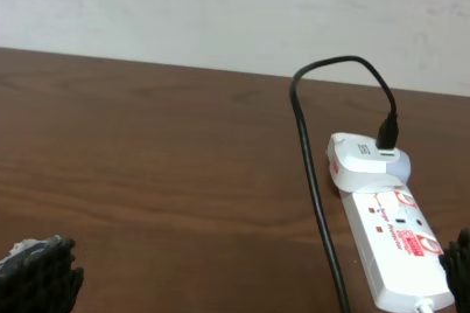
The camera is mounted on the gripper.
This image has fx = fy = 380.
how far is the white adapter seen at (370, 169) in front of gripper along the direction its pointing
Report lengths in mm.
228 mm
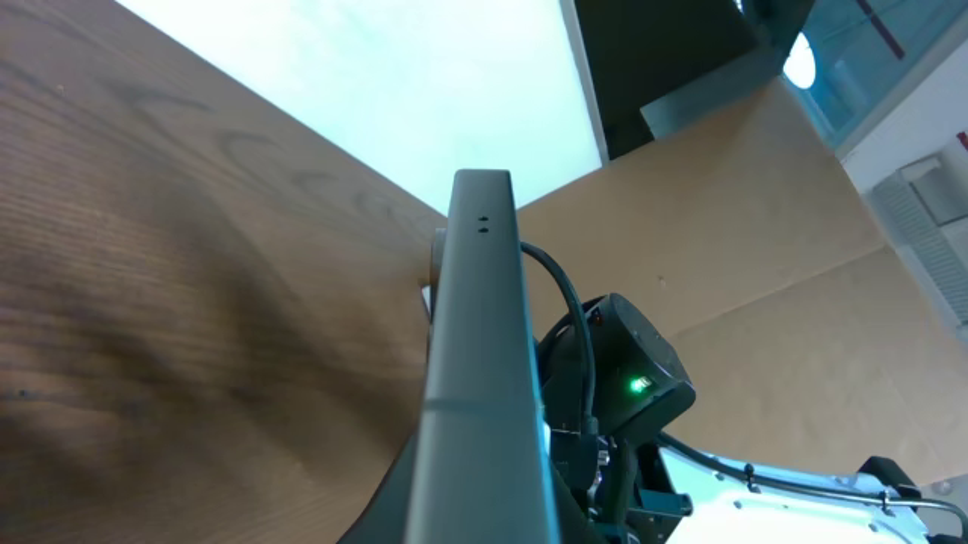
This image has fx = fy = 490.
how far is the small green light seen at (640, 384) in front of gripper along the direction its pointing
Report lengths in mm.
114 mm
